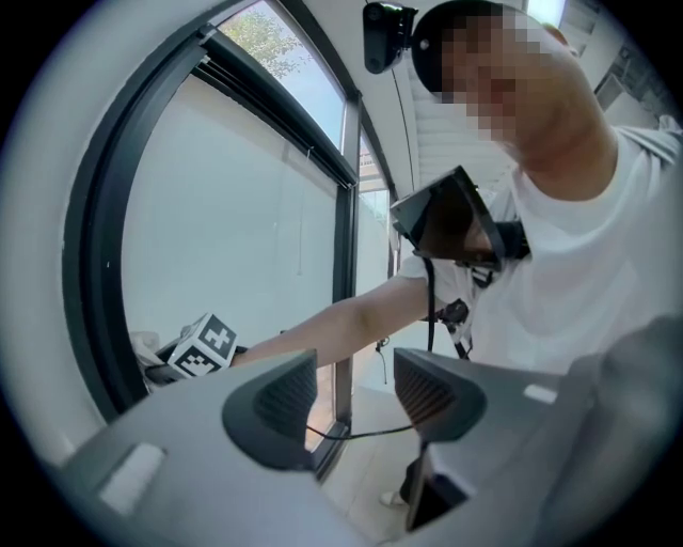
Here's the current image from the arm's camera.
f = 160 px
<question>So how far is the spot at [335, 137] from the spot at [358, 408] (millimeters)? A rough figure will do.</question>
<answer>1555 mm.</answer>
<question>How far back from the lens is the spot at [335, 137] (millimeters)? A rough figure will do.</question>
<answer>743 mm.</answer>
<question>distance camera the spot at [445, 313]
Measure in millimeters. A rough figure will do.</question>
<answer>1984 mm.</answer>
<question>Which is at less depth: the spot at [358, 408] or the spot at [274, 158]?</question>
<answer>The spot at [274, 158].</answer>
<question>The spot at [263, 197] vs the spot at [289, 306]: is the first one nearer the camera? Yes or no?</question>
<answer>Yes.</answer>
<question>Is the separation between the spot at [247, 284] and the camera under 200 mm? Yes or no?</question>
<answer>No.</answer>
